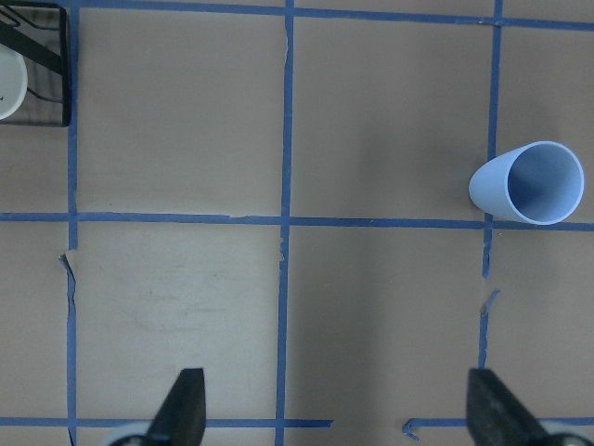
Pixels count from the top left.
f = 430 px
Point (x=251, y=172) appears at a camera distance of 19.5 in.
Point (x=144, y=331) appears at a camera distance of 19.5 in.
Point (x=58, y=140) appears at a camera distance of 19.0 in.
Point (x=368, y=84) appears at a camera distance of 19.6 in.
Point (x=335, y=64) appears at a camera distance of 19.4 in.
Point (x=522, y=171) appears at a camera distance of 19.0 in.
